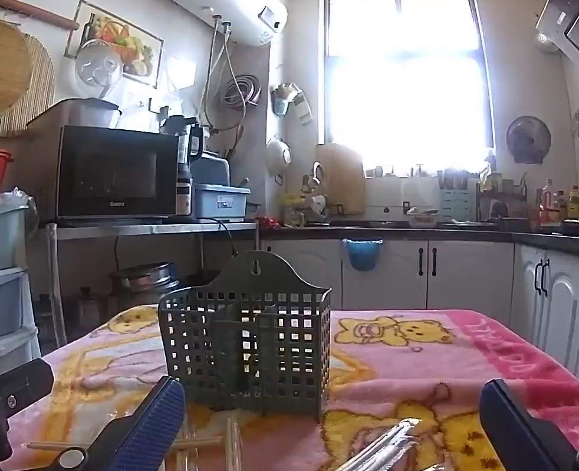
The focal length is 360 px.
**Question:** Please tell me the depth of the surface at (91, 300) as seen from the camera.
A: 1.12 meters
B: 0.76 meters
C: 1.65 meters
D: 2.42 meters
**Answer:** A

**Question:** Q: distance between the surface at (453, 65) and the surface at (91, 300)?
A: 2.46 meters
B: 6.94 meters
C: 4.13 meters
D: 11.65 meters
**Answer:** A

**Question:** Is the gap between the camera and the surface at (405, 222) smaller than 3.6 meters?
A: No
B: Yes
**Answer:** B

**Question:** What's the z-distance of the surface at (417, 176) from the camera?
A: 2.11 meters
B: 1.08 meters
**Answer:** A

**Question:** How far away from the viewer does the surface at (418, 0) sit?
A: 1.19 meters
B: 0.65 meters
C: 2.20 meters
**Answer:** C

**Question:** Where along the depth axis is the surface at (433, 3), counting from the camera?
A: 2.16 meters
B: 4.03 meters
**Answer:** A

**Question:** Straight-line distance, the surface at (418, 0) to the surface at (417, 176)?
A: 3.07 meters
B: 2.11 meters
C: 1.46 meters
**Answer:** C

